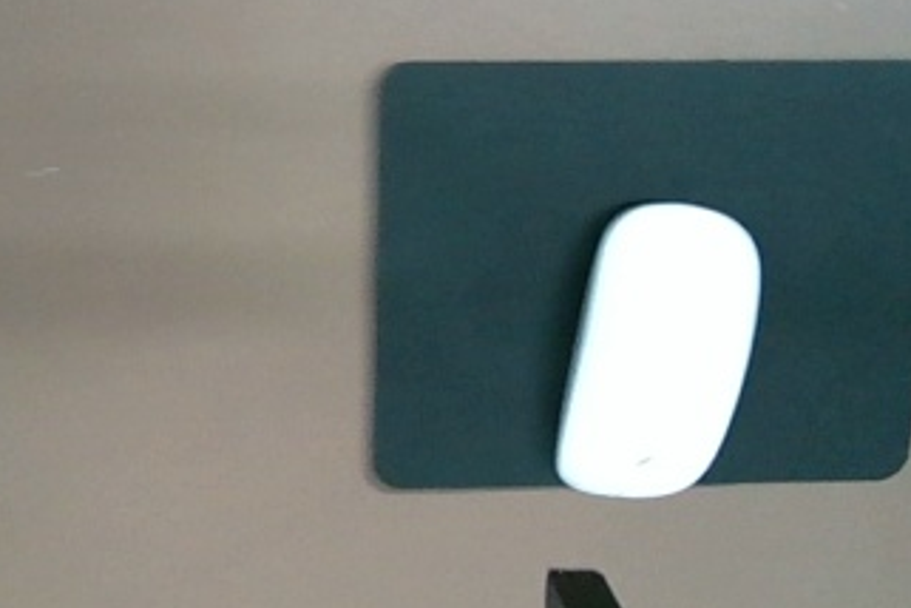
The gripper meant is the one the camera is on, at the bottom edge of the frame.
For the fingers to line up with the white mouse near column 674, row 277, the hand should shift 0.140 meters to the right.
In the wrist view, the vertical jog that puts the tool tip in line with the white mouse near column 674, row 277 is 0.009 meters up.
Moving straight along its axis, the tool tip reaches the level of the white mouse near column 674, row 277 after 0.214 meters.
